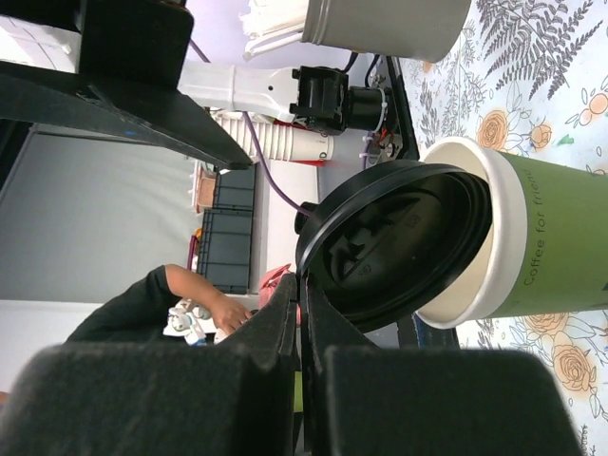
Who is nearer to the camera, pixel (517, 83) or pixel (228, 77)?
pixel (517, 83)
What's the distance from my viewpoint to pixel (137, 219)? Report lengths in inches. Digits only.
103.5
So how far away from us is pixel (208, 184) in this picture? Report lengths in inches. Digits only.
104.9
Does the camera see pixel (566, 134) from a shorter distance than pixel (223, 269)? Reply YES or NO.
YES
